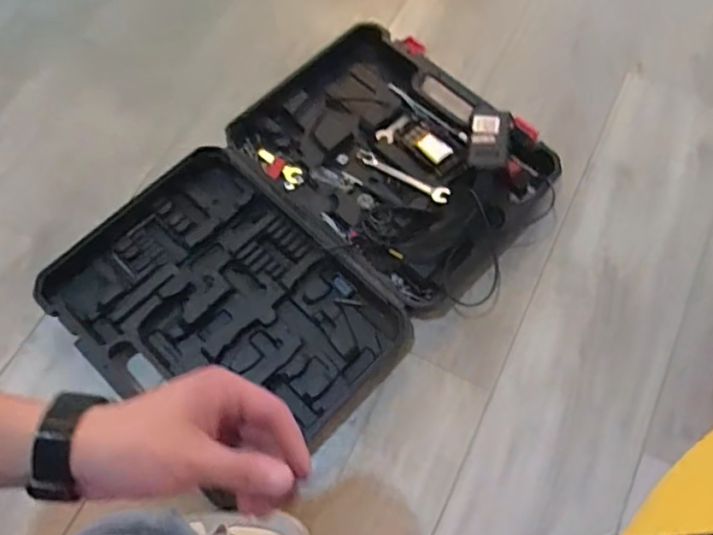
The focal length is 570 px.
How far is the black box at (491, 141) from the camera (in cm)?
84.4
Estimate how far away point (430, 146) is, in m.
0.867
